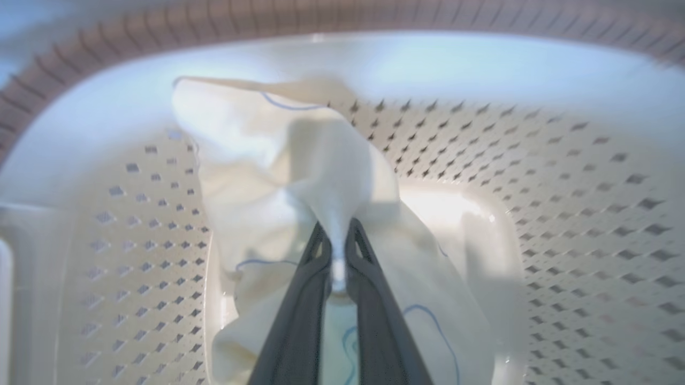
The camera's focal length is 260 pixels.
### Has pixel (341, 28) got more than 0.06 meters of space between it and the camera? Answer yes or no.
yes

### In this picture, how far from the camera is pixel (101, 56)?
approx. 0.082 meters

### How far is pixel (160, 33) from me, looking through this camera?
approx. 0.081 meters

### camera to pixel (114, 40) distance pls
approx. 0.080 meters

### What's the range from the camera to pixel (346, 21)?
approx. 0.079 meters

### From where this photo was taken, how far away is pixel (130, 44)?
approx. 0.082 meters

### Estimate the distance between the camera and pixel (137, 31).
approx. 0.079 meters

